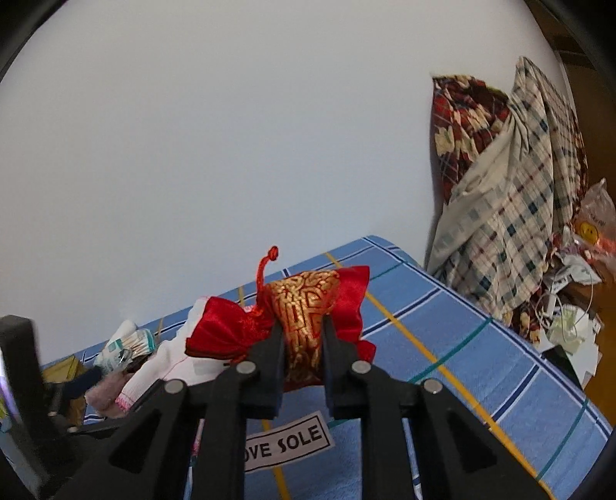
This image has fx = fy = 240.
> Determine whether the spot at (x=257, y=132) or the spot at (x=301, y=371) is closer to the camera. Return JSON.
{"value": "spot at (x=301, y=371)"}
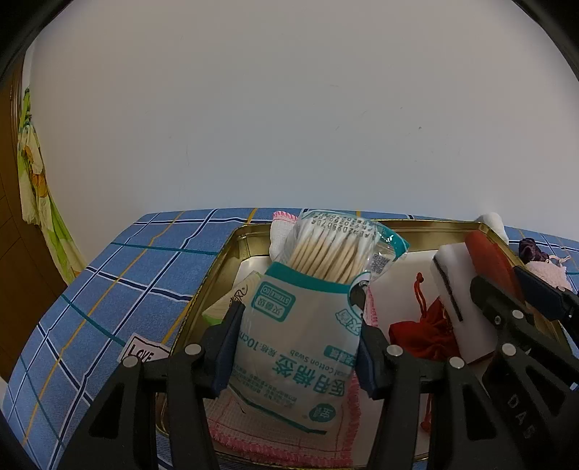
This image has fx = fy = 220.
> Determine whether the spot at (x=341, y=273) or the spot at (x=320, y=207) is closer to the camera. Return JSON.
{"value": "spot at (x=341, y=273)"}
